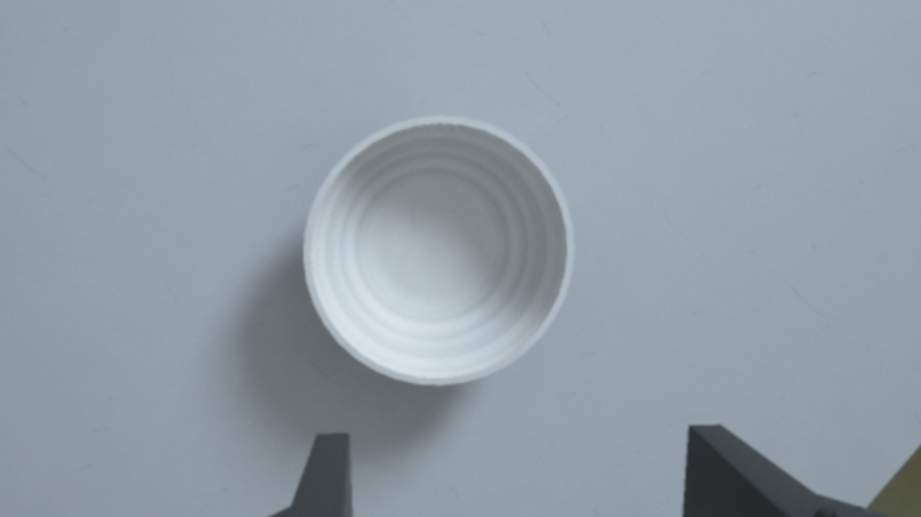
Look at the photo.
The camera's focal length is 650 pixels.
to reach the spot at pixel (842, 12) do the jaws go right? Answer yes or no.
yes
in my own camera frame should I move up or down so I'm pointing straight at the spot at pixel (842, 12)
up
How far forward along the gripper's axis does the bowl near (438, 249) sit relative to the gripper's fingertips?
approximately 18.2 cm
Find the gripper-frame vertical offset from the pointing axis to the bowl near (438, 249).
up 0.9 cm
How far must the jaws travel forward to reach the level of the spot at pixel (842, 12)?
approximately 19.9 cm
